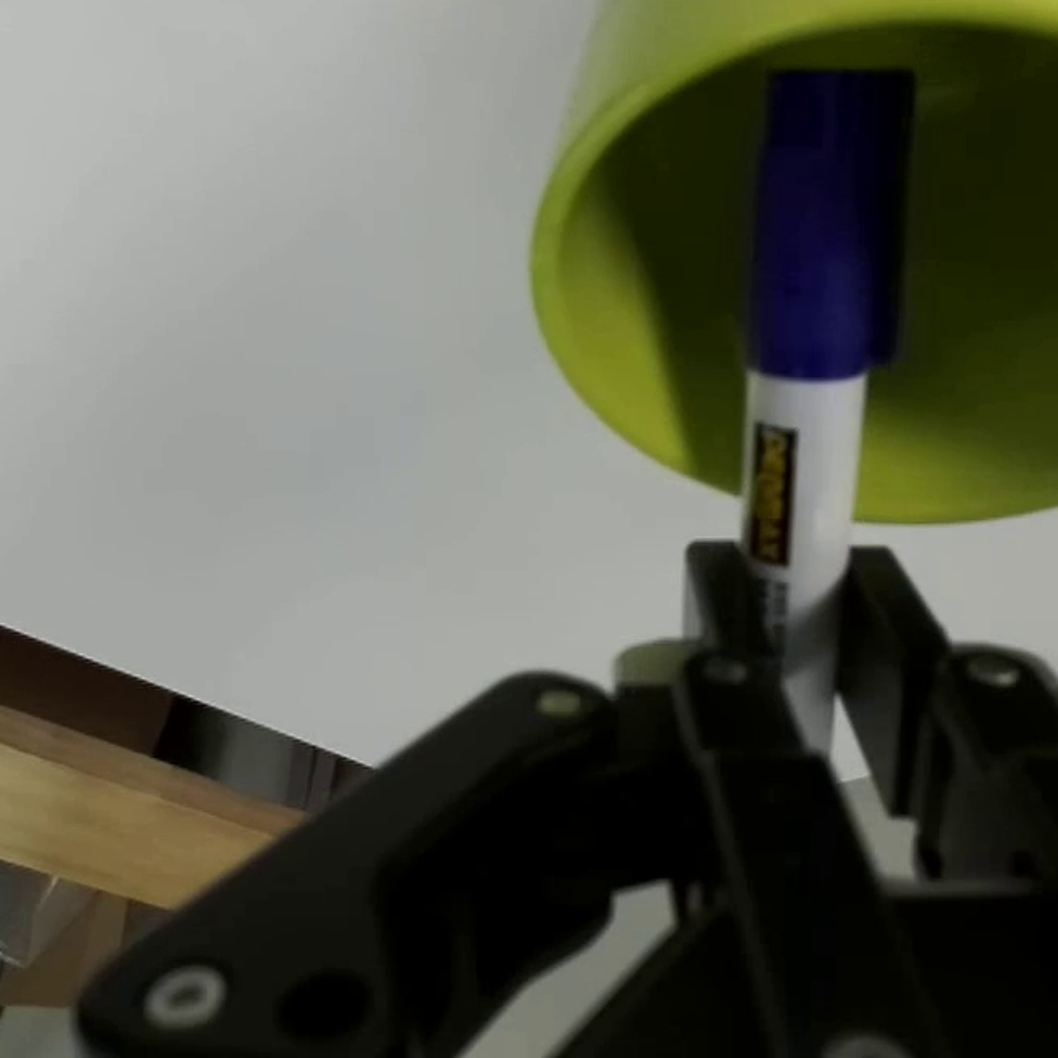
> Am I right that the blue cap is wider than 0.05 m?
No.
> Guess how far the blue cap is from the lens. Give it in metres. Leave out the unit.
0.139
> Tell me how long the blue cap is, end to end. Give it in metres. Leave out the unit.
0.036
